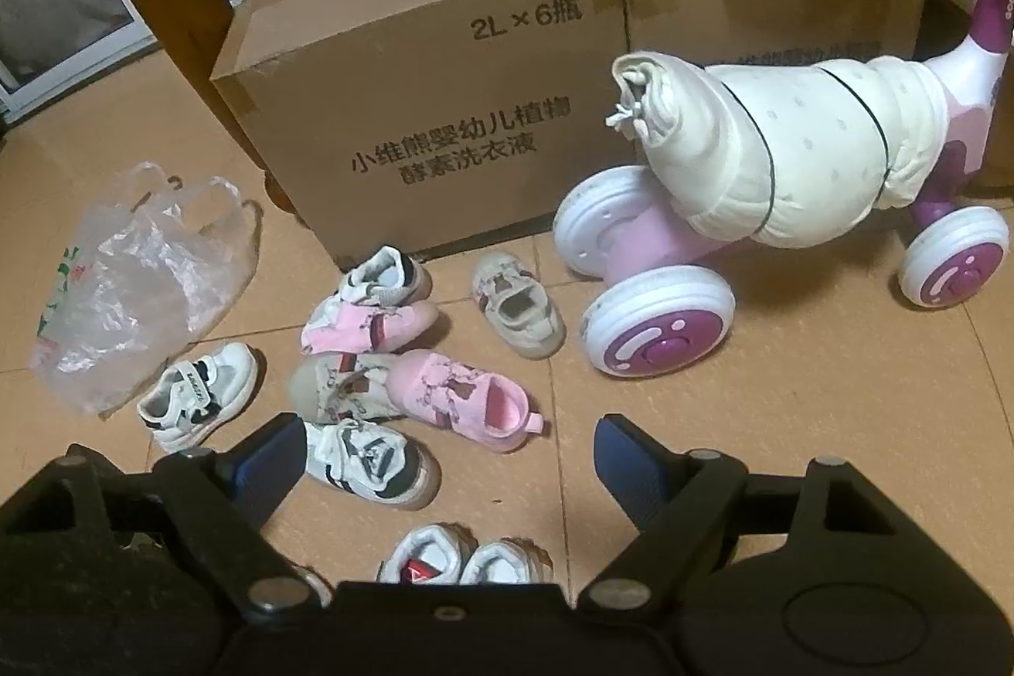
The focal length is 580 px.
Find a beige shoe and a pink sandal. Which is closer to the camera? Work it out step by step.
Beige shoe: pixel (514, 300), depth: about 55.4 cm
Pink sandal: pixel (432, 387), depth: about 49.5 cm
Compare the depths: 49.5 < 55.4
Closer: pink sandal
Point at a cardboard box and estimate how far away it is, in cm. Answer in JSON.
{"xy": [423, 94], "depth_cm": 48.0}
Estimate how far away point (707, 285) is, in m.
0.42
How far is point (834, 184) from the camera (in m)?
0.32
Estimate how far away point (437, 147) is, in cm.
53.0
